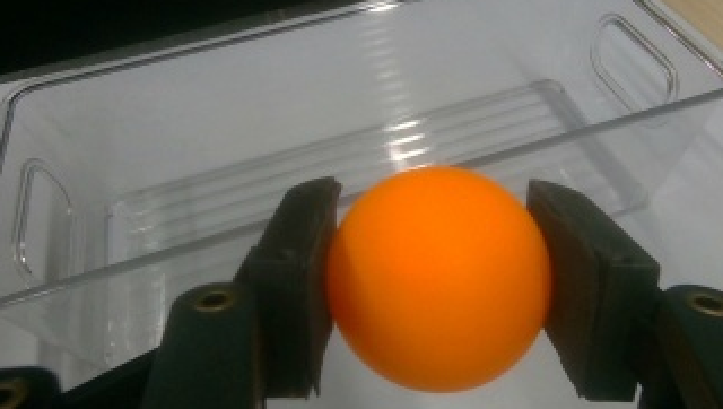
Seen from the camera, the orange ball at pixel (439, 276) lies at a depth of 76mm.
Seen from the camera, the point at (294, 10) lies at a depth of 1272mm.
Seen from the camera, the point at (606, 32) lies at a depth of 222mm.
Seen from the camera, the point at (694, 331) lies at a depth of 59mm.
